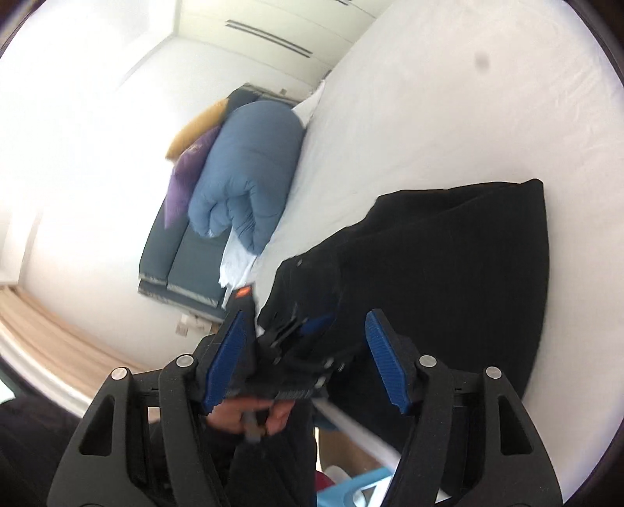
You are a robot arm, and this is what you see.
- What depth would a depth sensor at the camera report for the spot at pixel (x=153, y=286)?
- Roughly 1.55 m.
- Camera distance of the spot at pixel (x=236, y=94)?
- Roughly 1.69 m.
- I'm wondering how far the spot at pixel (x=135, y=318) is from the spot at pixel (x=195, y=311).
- Roughly 0.63 m.
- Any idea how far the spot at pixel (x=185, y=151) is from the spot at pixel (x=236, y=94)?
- Roughly 1.21 m.
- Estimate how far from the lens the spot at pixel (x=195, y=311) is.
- Roughly 1.61 m.
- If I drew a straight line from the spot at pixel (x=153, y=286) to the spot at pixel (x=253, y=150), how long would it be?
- Roughly 1.34 m.
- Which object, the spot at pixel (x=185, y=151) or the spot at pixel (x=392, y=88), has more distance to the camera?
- The spot at pixel (x=185, y=151).
